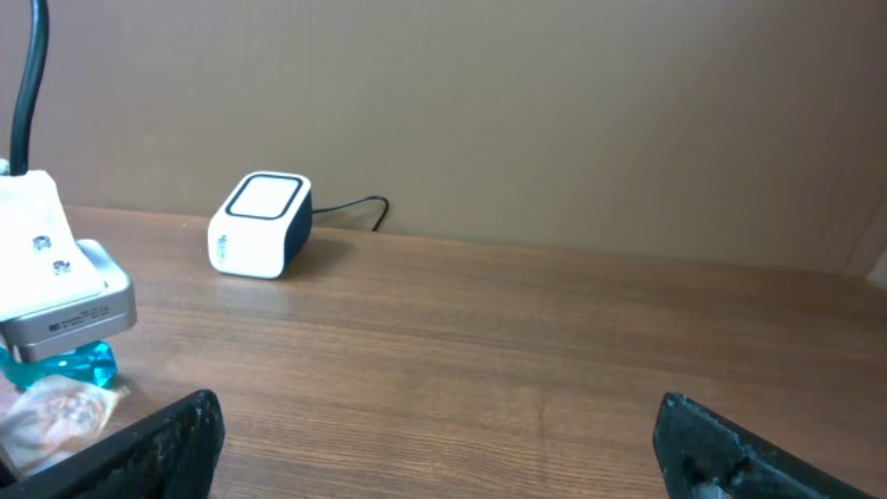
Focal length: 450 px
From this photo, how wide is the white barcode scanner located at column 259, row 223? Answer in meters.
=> 0.111 m
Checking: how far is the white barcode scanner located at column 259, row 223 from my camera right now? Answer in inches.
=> 19.5 in
